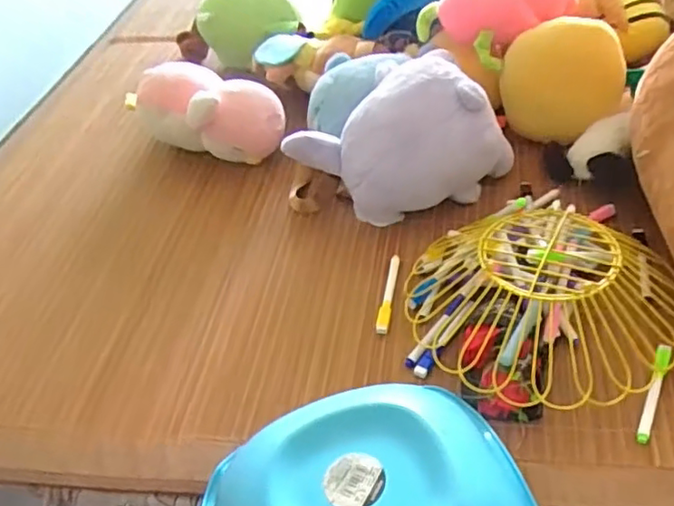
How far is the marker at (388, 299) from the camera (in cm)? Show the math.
Edge pixels: (393, 255), (380, 334)
Physical size parallel to the image plane ≈ 8.9 cm
Size in the image = sqrt((393 - 380)^2 + (334 - 255)^2) = 80 px
Focal length ≈ 610 px
Distance from the camera = focal length * physical size / size in the image = 610 * 8.9 / 80 = 67.9 cm
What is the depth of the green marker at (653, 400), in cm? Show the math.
Edge pixels: (666, 344), (642, 444)
Physical size parallel to the image plane ≈ 9.6 cm
Size in the image = sqrt((666 - 642)^2 + (444 - 344)^2) = 103 px
Distance from the camera = focal length * physical size / size in the image = 610 * 9.6 / 103 = 56.9 cm
